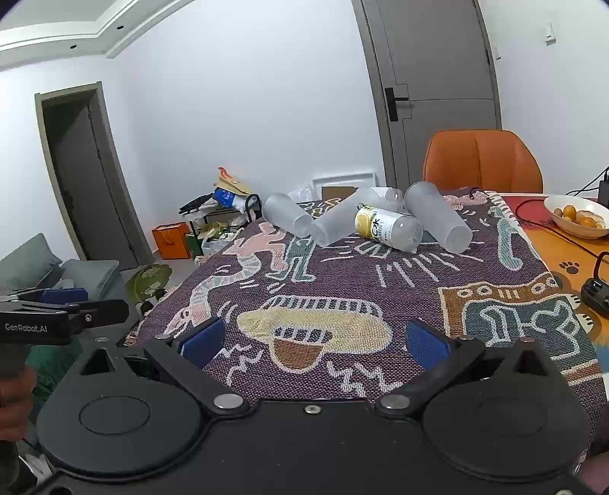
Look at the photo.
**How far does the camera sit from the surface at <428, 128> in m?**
1.67 m.

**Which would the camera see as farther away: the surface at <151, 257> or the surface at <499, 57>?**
The more distant is the surface at <151, 257>.

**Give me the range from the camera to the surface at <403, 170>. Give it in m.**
The depth is 1.86 m.

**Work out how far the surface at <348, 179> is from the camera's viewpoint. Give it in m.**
Roughly 1.99 m from the viewpoint.

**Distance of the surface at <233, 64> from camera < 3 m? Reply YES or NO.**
YES

